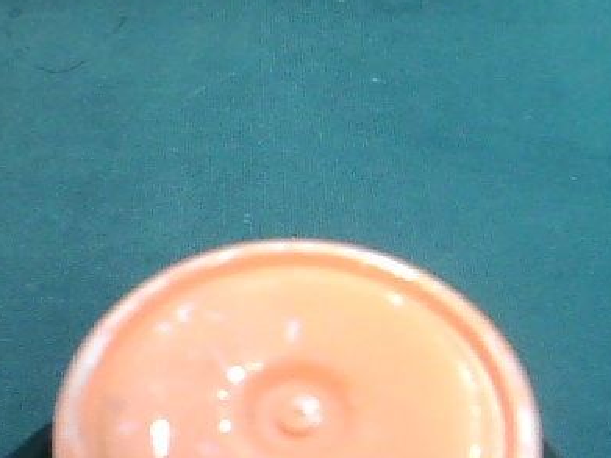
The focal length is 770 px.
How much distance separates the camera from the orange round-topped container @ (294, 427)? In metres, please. 0.077
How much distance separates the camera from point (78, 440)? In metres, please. 0.075
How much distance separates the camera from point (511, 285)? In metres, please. 0.479
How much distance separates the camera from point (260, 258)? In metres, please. 0.091
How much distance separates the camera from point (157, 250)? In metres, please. 0.496
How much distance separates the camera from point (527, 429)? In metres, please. 0.078
